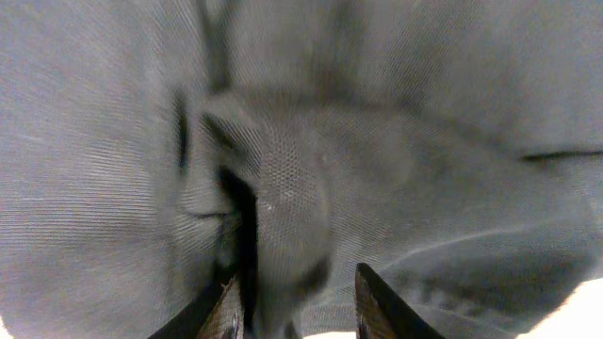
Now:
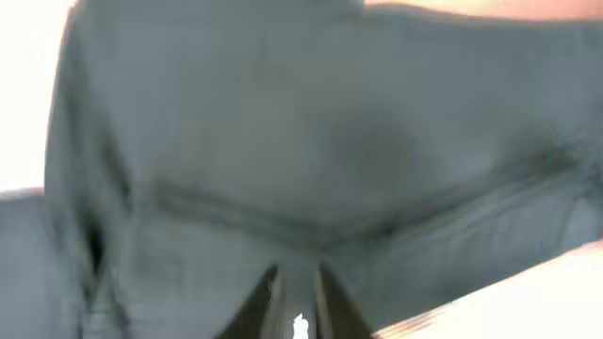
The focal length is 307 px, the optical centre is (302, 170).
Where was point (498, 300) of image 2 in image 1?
out of view
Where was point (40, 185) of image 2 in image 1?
out of view
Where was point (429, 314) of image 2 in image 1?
out of view
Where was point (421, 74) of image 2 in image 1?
out of view
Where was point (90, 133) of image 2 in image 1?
out of view
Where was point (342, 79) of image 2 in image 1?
out of view
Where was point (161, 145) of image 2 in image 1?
out of view
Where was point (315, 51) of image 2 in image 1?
out of view
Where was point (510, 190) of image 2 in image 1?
out of view
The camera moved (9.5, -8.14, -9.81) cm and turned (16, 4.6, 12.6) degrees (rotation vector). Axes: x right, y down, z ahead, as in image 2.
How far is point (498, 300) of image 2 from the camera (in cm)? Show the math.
Same point in image 1: out of view, so can't triangulate
Depth by eye ≈ 32.6 cm
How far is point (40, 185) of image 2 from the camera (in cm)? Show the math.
Same point in image 1: out of view, so can't triangulate
Depth by eye ≈ 18.5 cm
